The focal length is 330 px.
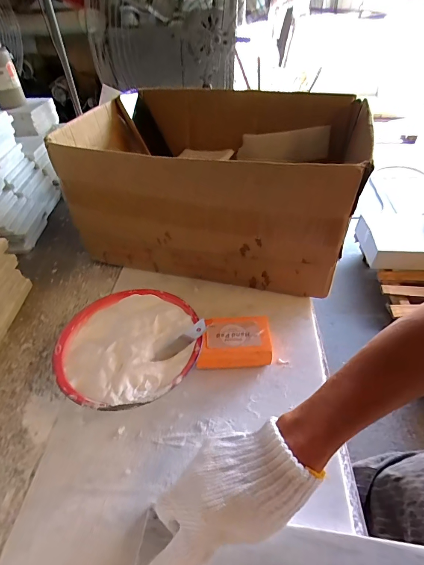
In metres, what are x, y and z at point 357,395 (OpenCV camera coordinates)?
(0.123, 0.095, 0.276)

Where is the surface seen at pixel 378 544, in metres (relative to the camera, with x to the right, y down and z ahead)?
(0.138, 0.216, 0.268)

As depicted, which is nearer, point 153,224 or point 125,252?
point 153,224

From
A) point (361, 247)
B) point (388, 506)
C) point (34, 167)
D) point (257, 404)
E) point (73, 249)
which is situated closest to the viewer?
point (257, 404)

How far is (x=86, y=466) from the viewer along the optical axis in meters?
0.328

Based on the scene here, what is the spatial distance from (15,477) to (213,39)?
1.233 m

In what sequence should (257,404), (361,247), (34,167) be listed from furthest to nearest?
(361,247) → (34,167) → (257,404)

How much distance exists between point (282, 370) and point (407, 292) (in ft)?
3.963

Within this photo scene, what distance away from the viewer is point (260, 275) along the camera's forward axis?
0.486 metres

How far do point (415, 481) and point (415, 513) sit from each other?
1.47 inches

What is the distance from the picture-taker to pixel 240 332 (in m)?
0.409

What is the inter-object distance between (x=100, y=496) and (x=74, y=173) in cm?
38.5

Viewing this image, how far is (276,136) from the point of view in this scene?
59.6 cm

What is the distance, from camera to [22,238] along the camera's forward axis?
0.603 meters

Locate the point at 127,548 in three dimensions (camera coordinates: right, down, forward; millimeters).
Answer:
(-72, 228, 278)

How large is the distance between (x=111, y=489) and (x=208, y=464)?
0.118 metres

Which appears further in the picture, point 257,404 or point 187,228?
point 187,228

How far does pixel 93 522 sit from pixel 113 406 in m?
0.098

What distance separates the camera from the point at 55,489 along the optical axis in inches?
12.32

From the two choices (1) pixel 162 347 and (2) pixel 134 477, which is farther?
(1) pixel 162 347

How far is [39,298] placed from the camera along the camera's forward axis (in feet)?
1.759

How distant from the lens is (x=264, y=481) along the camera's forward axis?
0.800 ft

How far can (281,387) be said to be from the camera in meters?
0.389
